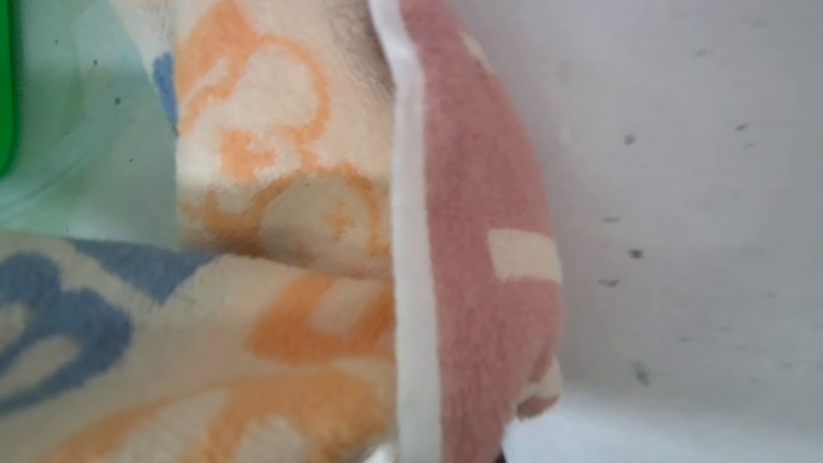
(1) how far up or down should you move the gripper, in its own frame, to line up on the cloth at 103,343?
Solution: 0.020 m up.
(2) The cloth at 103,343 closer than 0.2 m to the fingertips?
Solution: Yes.
